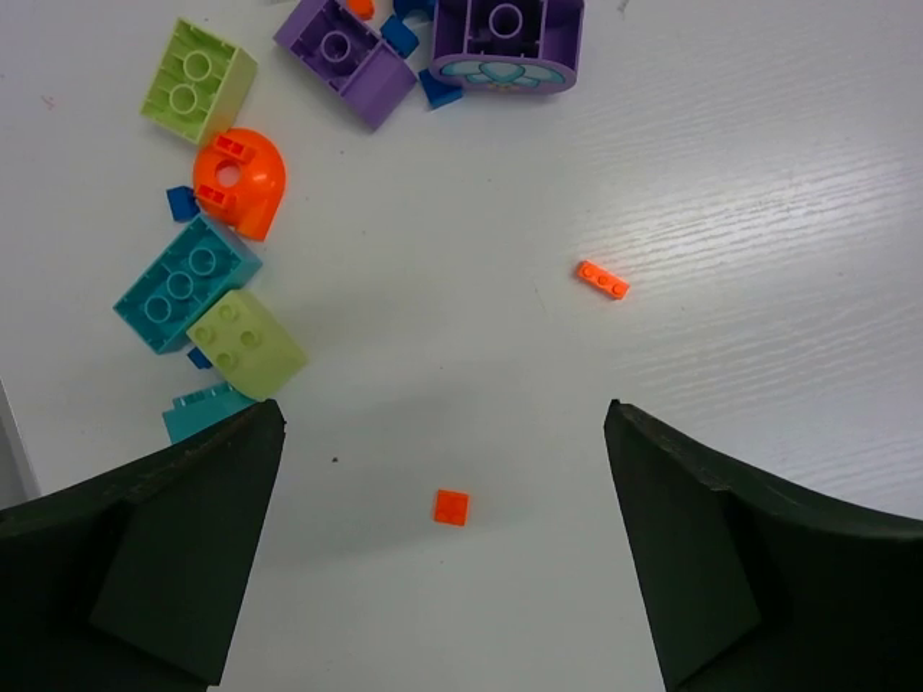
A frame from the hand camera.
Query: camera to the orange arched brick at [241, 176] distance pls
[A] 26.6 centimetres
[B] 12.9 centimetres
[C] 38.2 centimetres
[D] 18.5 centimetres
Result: A
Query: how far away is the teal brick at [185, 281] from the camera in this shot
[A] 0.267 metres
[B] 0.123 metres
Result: A
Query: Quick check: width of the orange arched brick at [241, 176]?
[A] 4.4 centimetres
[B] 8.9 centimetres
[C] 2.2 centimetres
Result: A
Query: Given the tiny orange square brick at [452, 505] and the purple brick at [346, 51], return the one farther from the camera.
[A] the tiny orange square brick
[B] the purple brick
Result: A
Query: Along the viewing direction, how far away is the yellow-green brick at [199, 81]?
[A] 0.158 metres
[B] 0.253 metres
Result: B
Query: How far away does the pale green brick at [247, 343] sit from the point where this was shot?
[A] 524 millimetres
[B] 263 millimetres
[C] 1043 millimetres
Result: B
